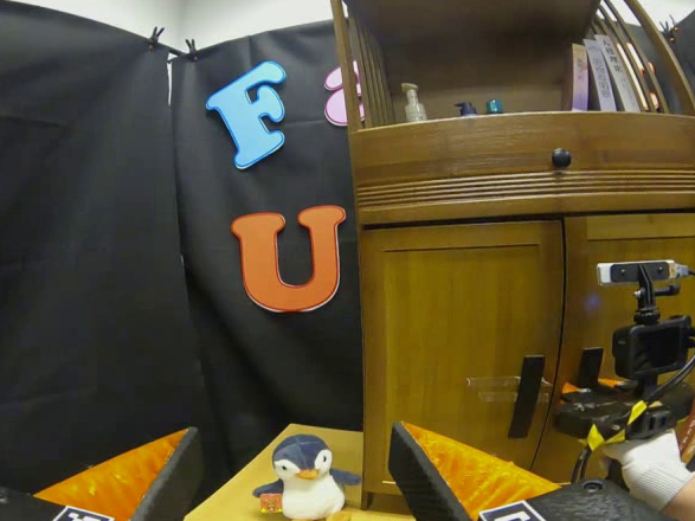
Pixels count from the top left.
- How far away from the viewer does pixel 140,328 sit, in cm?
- 82.9cm
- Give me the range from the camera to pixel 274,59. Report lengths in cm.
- 96.4cm
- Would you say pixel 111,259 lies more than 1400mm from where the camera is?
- Nope
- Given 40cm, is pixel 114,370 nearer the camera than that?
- Nope
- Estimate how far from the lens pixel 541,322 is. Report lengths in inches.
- 17.8in
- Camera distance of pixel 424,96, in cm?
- 80.1cm
